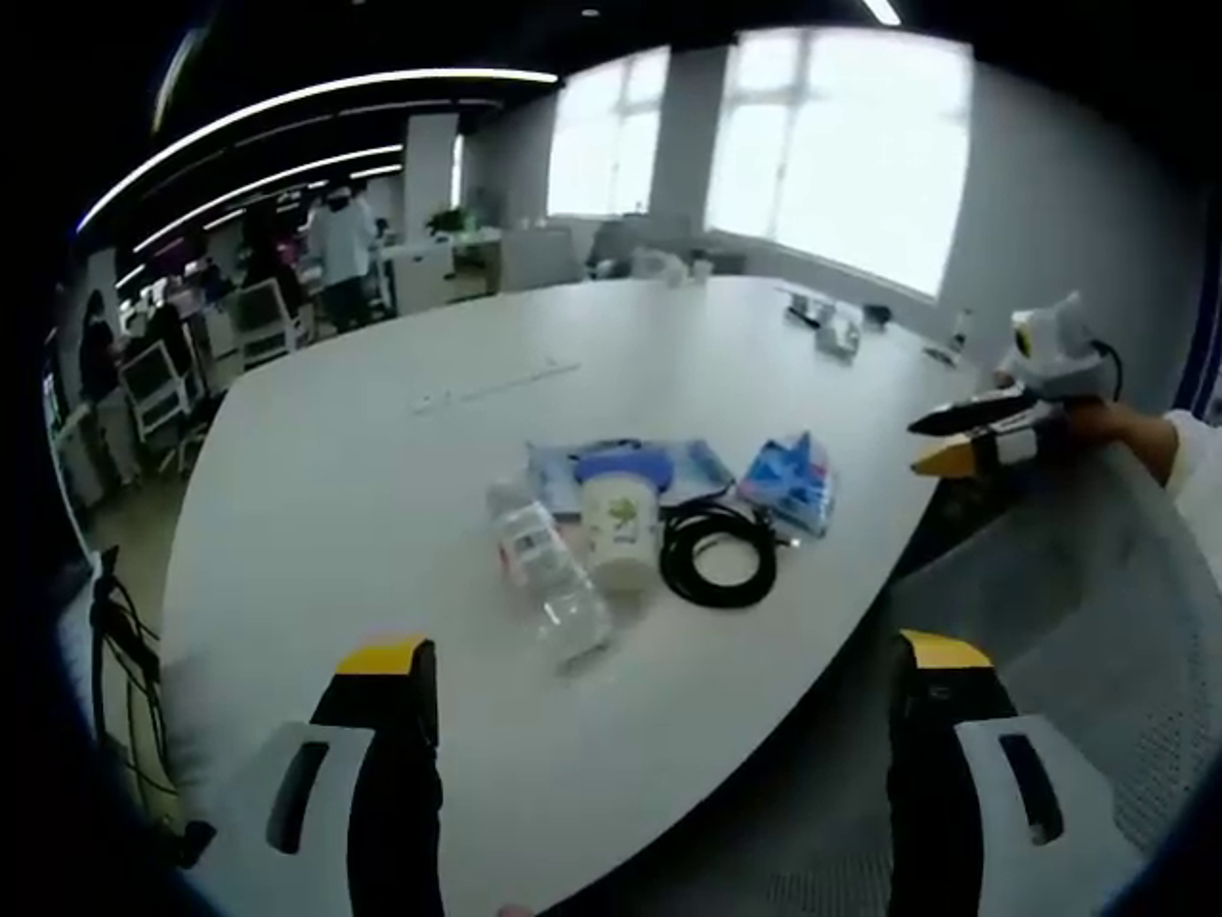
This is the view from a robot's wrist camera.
Planning a pinch grasp on the white cup near (617, 501): how wide is it? Report lengths in millimeters. Reply in plain English. -> The white cup near (617, 501) measures 57 millimetres across.
Guess the length of the white cup near (617, 501). Report lengths in millimeters. Reply in plain English. -> The physical length of the white cup near (617, 501) comes to roughly 98 millimetres.
